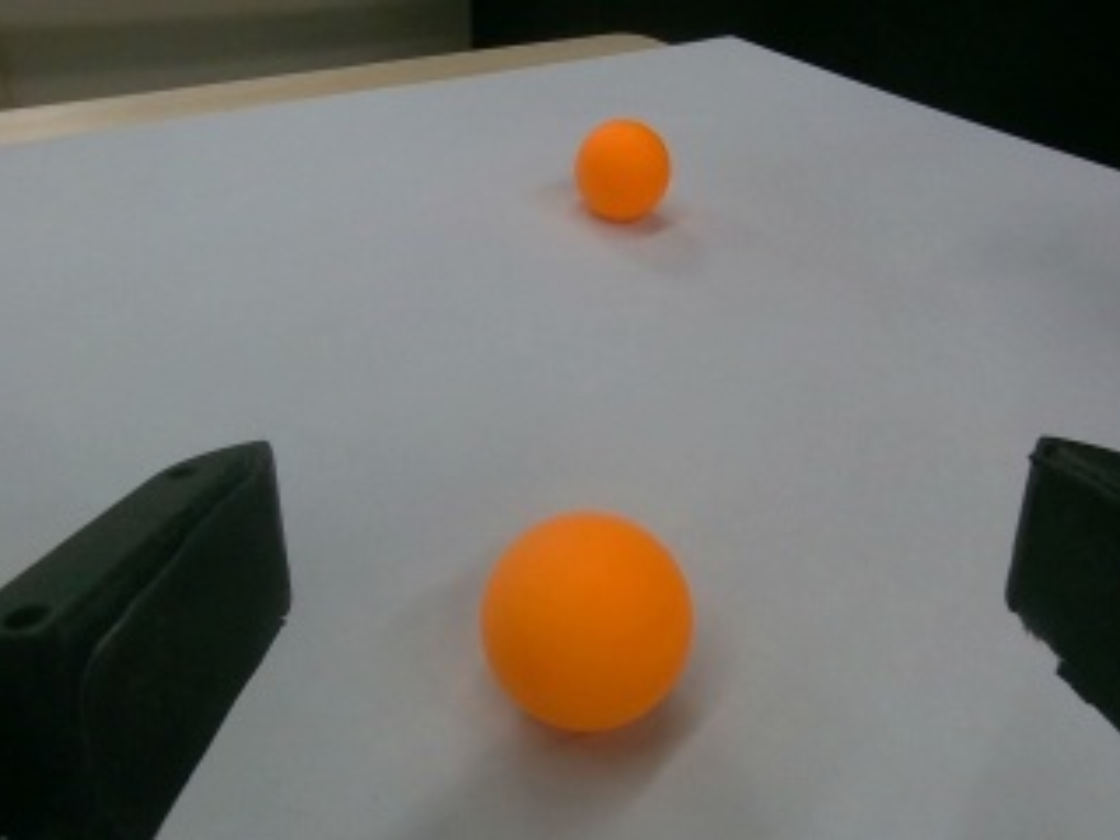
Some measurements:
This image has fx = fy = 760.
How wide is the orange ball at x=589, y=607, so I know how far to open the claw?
Probably around 1.5in.
